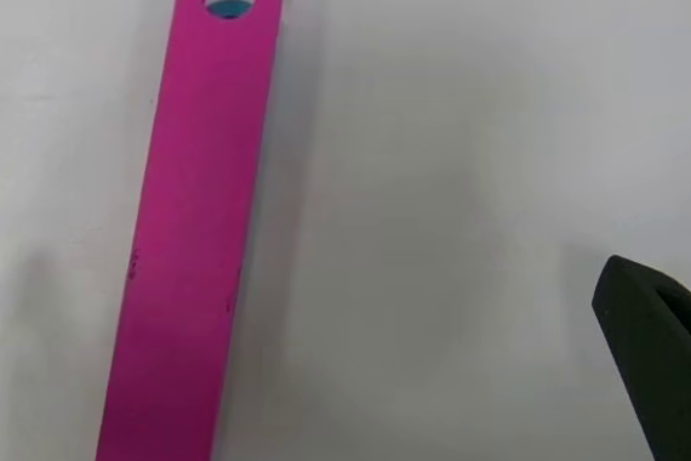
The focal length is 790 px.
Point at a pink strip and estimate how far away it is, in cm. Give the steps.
Pixel: (205, 140)
Edges: (121, 305), (231, 323)
Size in the image = sqrt((231 - 121)^2 + (323 - 305)^2) = 111 px
True size ≈ 1.9 cm
Depth = focal length * true size / size in the image = 790 * 1.9 / 111 = 13.5 cm
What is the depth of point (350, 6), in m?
0.160
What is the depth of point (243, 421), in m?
0.150
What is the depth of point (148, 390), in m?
0.135
